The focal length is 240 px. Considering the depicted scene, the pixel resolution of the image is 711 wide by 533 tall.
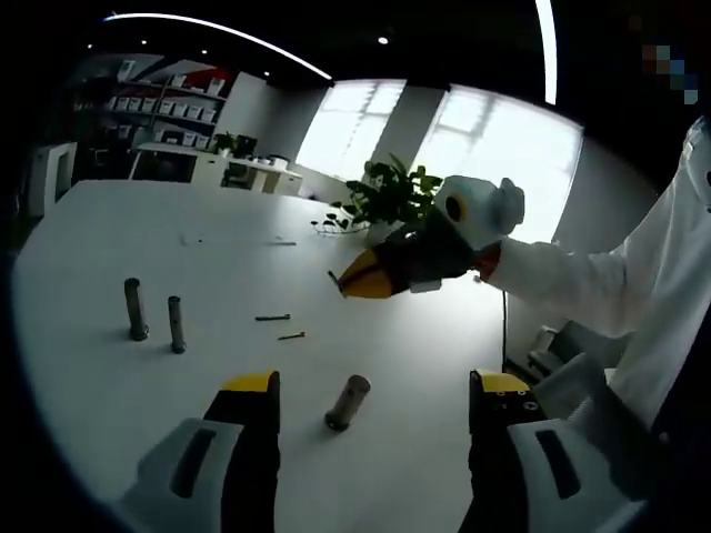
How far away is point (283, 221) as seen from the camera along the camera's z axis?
0.724 meters

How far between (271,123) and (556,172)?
5422mm

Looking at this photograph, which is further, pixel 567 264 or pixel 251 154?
pixel 251 154

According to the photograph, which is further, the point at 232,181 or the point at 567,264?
the point at 232,181

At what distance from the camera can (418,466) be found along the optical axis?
17.1 centimetres

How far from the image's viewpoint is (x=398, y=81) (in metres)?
2.609

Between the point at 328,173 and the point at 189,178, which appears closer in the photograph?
the point at 189,178

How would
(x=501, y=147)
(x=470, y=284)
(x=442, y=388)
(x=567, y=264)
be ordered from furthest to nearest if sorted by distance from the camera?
(x=501, y=147)
(x=470, y=284)
(x=442, y=388)
(x=567, y=264)

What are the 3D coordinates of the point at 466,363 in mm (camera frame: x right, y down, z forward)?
(176, 172, 386)

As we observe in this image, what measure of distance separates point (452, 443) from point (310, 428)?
0.541 ft

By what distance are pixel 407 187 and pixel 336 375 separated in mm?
767

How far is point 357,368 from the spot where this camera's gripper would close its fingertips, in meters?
0.180

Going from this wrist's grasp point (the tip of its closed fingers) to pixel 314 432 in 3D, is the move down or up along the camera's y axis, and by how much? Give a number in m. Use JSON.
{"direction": "down", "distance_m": 0.091}

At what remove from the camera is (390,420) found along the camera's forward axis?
22.2 cm

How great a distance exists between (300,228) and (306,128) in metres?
3.951

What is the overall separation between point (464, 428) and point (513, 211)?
0.865 feet

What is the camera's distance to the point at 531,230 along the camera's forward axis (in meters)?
1.947

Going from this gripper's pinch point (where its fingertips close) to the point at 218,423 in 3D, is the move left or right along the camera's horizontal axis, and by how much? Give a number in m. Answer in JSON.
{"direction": "left", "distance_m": 0.055}

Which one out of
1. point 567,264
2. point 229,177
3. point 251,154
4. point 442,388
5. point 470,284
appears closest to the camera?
point 567,264

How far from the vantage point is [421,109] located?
2414 millimetres

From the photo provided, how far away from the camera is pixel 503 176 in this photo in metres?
2.050

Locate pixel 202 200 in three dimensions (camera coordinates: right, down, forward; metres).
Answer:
(-0.547, -0.229, 0.597)

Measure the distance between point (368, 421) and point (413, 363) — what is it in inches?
5.60

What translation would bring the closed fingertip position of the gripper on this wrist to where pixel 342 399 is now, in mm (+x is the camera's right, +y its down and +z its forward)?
(-27, 50, 62)

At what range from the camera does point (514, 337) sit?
2.053 meters

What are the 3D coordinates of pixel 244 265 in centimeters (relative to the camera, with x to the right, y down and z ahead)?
(-22.9, -0.9, 38.5)

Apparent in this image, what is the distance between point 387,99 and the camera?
9.056ft
